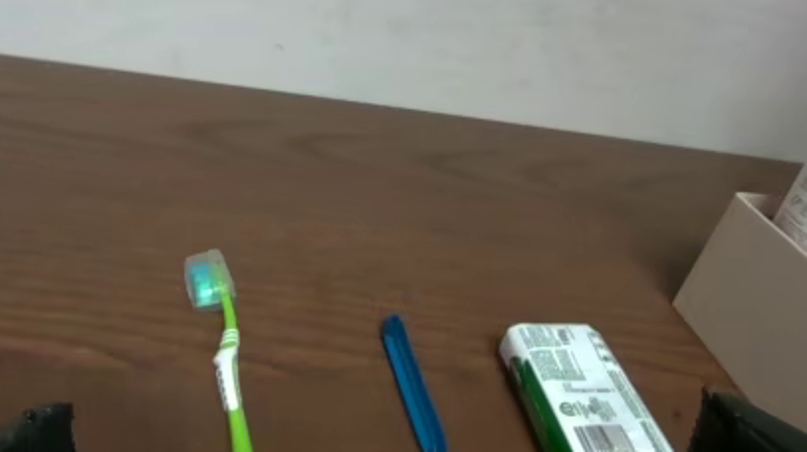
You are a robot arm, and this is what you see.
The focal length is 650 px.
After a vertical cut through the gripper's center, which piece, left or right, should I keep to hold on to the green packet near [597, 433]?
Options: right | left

right

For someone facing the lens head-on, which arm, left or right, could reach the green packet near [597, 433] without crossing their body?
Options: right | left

left

